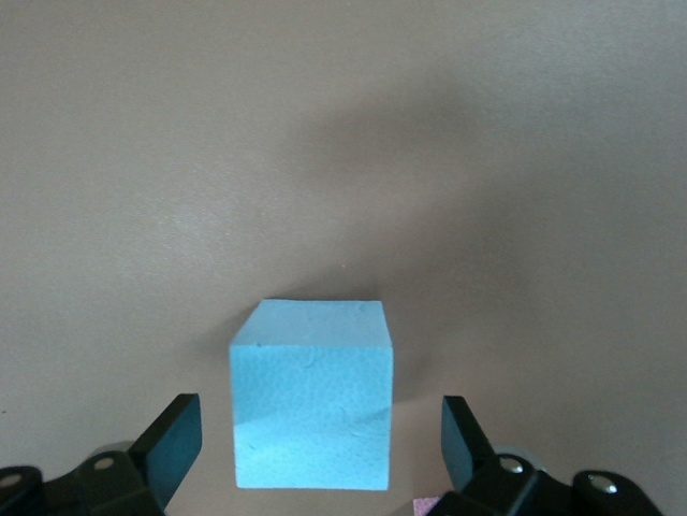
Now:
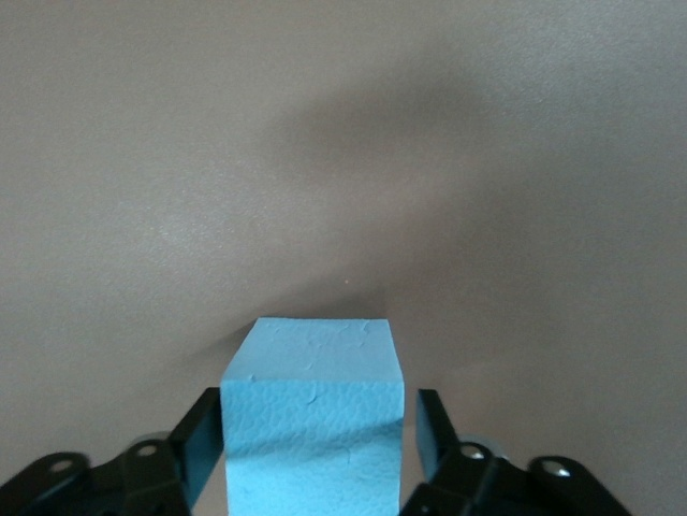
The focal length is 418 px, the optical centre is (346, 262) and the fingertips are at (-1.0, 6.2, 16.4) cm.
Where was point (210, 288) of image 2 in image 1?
[219, 272]
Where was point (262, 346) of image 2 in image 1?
[266, 320]
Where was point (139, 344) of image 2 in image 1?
[152, 324]
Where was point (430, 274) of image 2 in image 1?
[420, 260]
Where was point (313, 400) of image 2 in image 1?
[311, 364]
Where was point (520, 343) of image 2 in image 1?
[502, 323]
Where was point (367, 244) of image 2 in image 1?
[362, 232]
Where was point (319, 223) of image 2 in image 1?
[318, 212]
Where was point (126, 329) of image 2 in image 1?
[141, 310]
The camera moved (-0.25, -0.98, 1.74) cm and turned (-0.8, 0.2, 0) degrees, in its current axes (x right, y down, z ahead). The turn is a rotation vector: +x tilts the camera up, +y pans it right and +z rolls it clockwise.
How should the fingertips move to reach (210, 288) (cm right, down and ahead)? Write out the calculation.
Same point in image 1: (219, 272)
Lens distortion: small
With the camera's turn undone = (219, 272) rotated by (0.8, -0.2, 0) degrees = (217, 266)
Parallax in y = 266 − 288 = -22 px
Pixels from centre = 266 − 262 = 4 px
Depth = (focal length × move down − pixels from centre × move ahead) / parallax = (418 × (-0.98) − 4 × 1.74) / (-22) = (-409.64 − 6.96) / (-22) = -416.6 / (-22) = 18.9 cm
Right of the camera = (x − centre x) × depth / focal length = (210 − 346) × 18.9 / 418 = -6.1 cm
Down from the camera = (y − centre y) × depth / focal length = (288 − 262) × 18.9 / 418 = 1.2 cm
From the fingertips = (right, down, depth) − fingertips = (-6.1, 1.2, 18.9) − (-1.0, 6.2, 16.4) = (-5.1, -5.0, 2.5) cm
Between the fingers? no
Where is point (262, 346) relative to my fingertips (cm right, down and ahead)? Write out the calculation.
Same point in image 1: (266, 320)
Lens distortion: small
With the camera's turn undone = (266, 320) rotated by (0.8, -0.2, 0) degrees = (265, 314)
Parallax in y = 314 − 346 = -32 px
Pixels from centre = 314 − 262 = 52 px
Depth = (focal length × move down − pixels from centre × move ahead) / parallax = (418 × (-0.98) − 52 × 1.74) / (-32) = (-409.64 − 90.48) / (-32) = -500.12 / (-32) = 15.6 cm
Right of the camera = (x − centre x) × depth / focal length = (262 − 346) × 15.6 / 418 = -3.1 cm
Down from the camera = (y − centre y) × depth / focal length = (346 − 262) × 15.6 / 418 = 3.1 cm
From the fingertips = (right, down, depth) − fingertips = (-3.1, 3.1, 15.6) − (-1.0, 6.2, 16.4) = (-2.1, -3.1, -0.8) cm
Between the fingers? no
